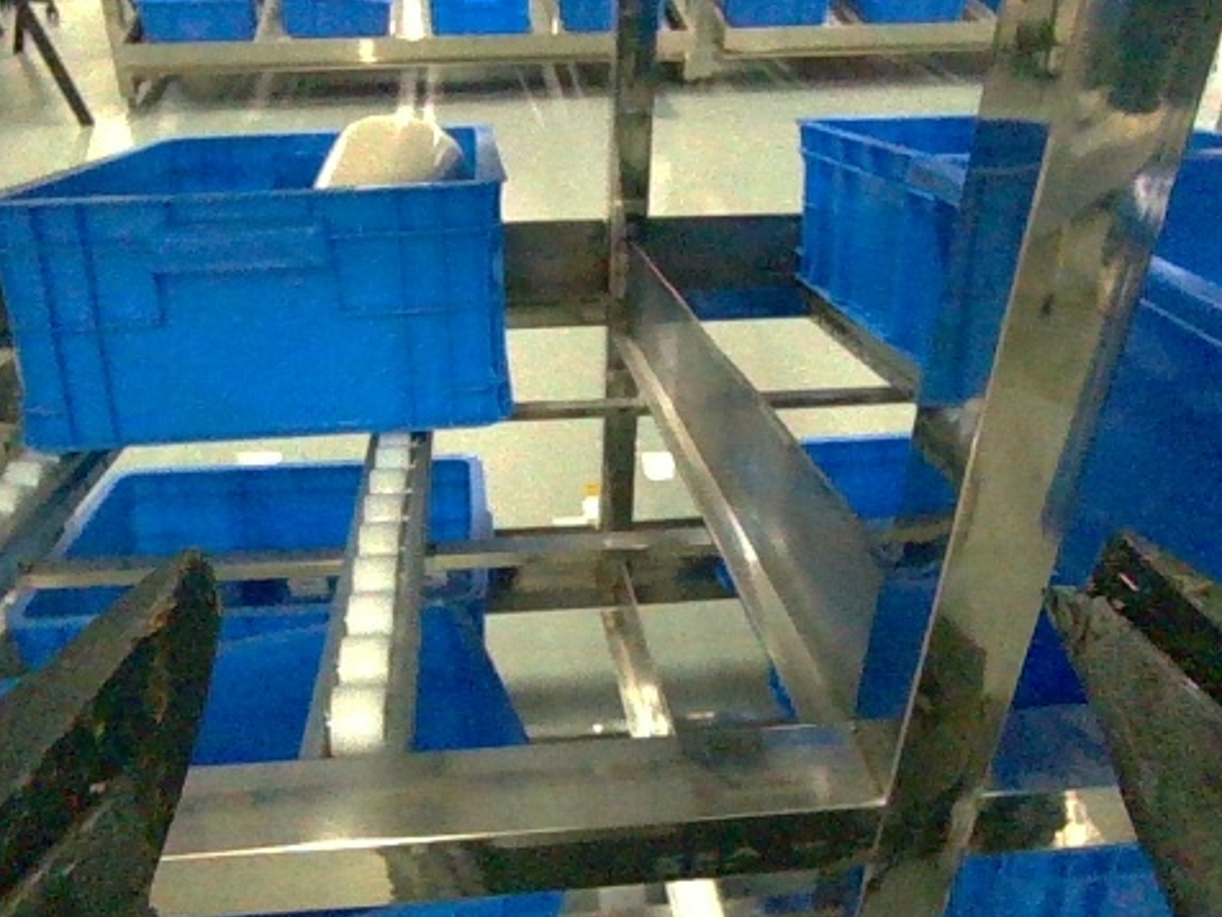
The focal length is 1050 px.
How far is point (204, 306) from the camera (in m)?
0.634
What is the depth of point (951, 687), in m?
0.352
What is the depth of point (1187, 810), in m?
0.089
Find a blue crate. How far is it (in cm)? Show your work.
Location: (234, 294)
Edge pixels: (6, 302), (503, 271)
Size in the image = sqrt((503 - 6)**2 + (302 - 271)**2) = 498 px
Physical size ~ 30.3 cm
Depth = focal length * physical size / size in the image = 1050 * 30.3 / 498 = 63.9 cm
